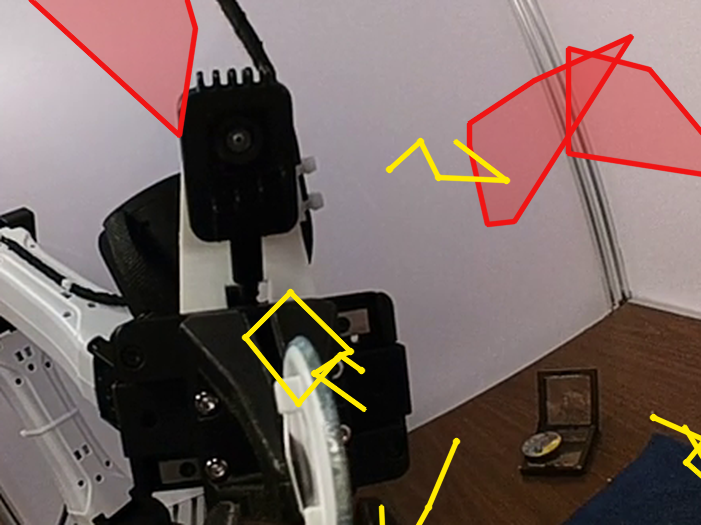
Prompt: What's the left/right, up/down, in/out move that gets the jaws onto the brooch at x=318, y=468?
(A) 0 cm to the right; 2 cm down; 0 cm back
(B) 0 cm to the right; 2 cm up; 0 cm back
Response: B

